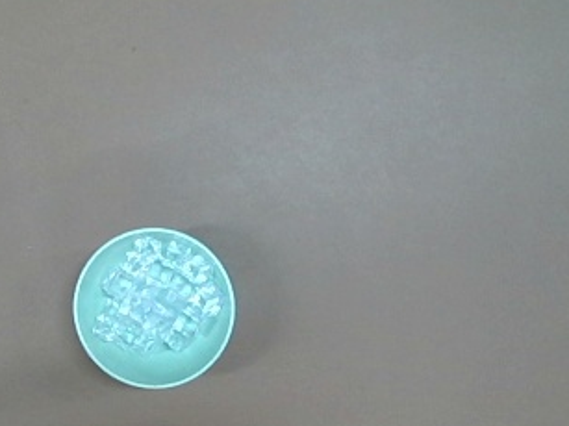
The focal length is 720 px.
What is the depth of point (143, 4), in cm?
61.7
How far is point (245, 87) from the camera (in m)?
0.623
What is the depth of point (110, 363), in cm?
61.8
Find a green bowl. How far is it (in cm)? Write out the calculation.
Position in the image: (164, 369)
Opposite edges: (154, 228), (154, 388)
Span in the image = 388 - 228 = 160 px
Actual span ≈ 13.6 cm
Depth = focal length × actual span / span in the image = 720 × 13.6 / 160 = 61.2 cm
